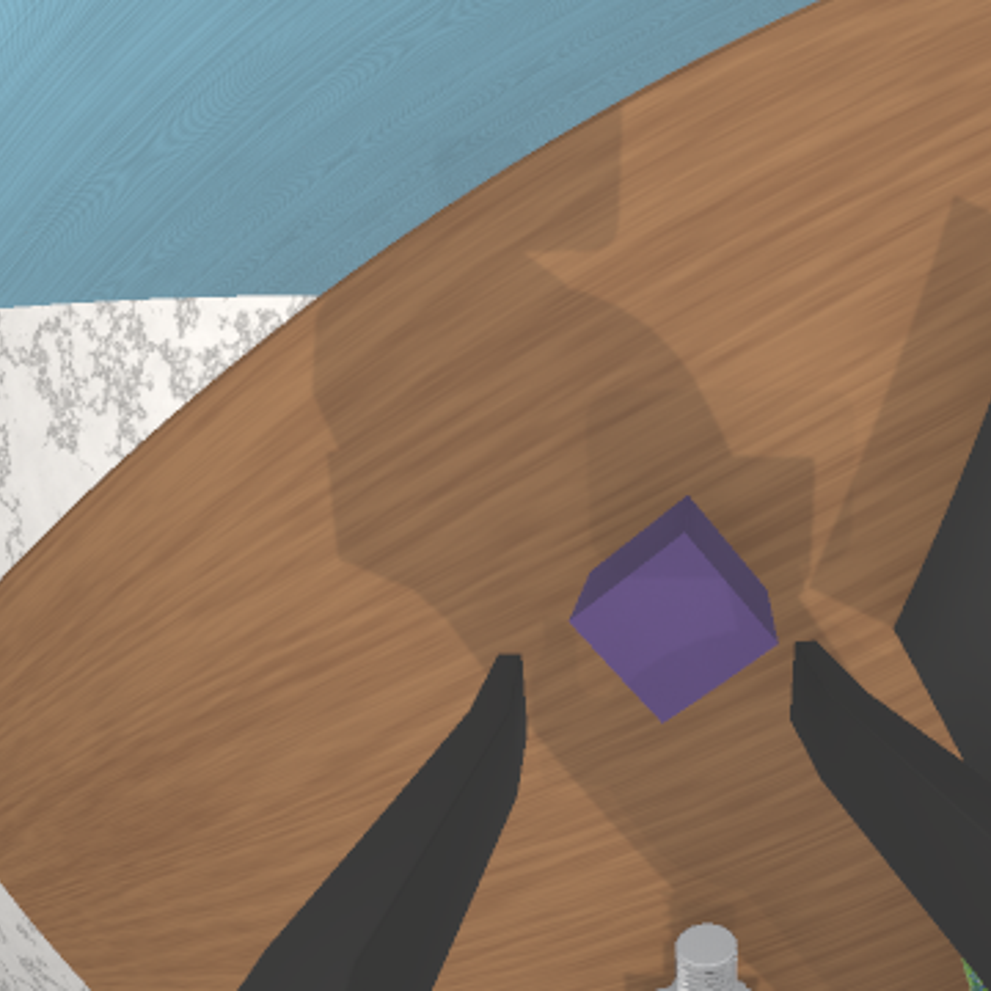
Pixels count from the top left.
How far in the gripper's pointing direction does the spot at (865, 141) lie beyond the fingertips? Round it.
Answer:
1in
Where do I need to move, side to side and up and down, to be pointing at the spot at (681, 829)? Round it.
Answer:
right: 0in; down: 2in
With 1in more along my pointing direction, would I still be short of the spot at (681, 829)?
Answer:
yes
Would a move to the left bring the gripper in line with the spot at (865, 141)?
Answer:
no
